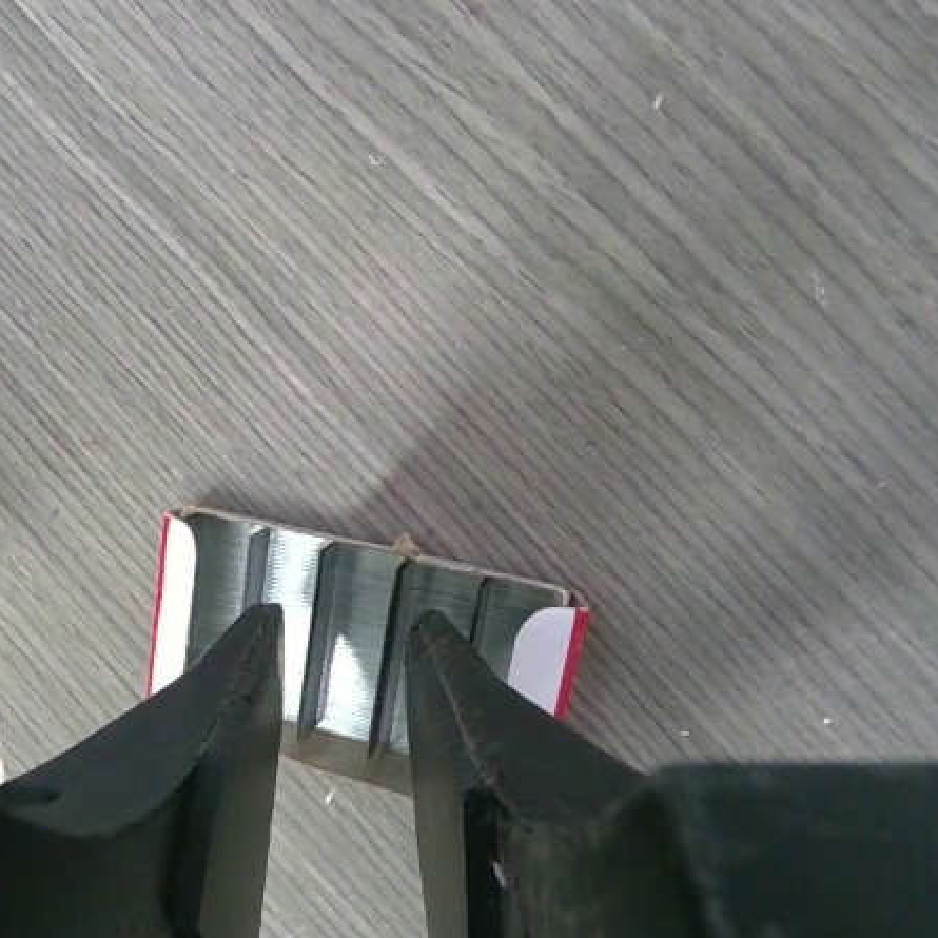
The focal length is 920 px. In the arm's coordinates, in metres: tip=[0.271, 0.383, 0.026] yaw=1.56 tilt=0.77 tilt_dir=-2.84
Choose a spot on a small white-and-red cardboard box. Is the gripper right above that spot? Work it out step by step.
Small white-and-red cardboard box: at (353, 589)
Spot straight below the gripper: (351, 617)
Error right in the image ≈ 0.001 m
Error up in the image ≈ 0.005 m
Image right, in the arm's axes = (cos(yaw), sin(yaw)) = (cos(1.56), sin(1.56)) = (0.011, 1.000)
Image up, in the arm's axes = (-sin(yaw), cos(yaw)) = (-1.000, 0.011)
Move = error right × image right + error up × image up = 0.001 × (0.011, 1.000) + 0.005 × (-1.000, 0.011) = (-0.005, 0.001) m
New position = tip + move = (0.271, 0.383) + (-0.005, 0.001) = (0.266, 0.384) m
Distance to move = √((-0.005)² + 0.001²) = 0.005 m
Lined up (within 0.02 m)? 0.005 < 0.02, so yes
